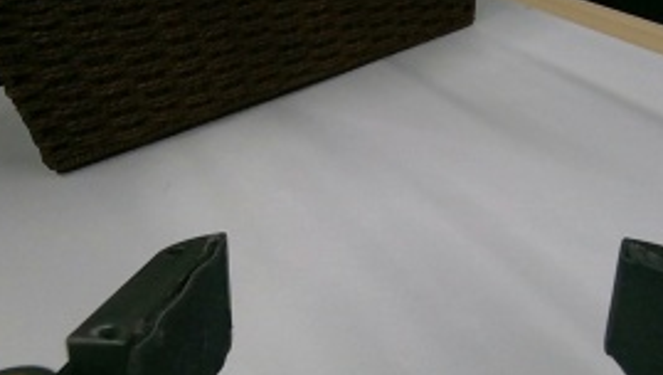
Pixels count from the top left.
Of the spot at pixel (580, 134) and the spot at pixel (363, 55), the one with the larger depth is the spot at pixel (363, 55).
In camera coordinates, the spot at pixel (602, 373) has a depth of 8.5 inches.
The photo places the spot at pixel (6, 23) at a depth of 13.4 inches.
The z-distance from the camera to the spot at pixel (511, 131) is 14.4 inches.
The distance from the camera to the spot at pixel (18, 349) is 10.9 inches.
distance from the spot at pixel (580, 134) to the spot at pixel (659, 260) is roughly 11.7 inches
